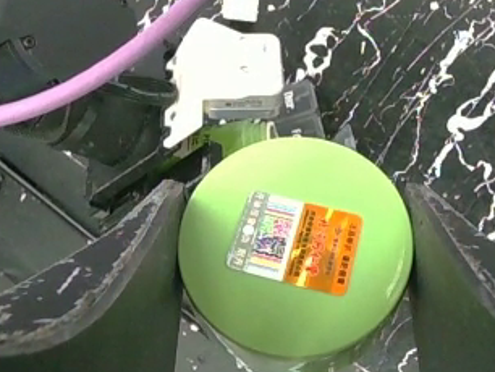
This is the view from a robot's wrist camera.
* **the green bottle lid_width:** 4.7 centimeters
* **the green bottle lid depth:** 12.7 centimeters
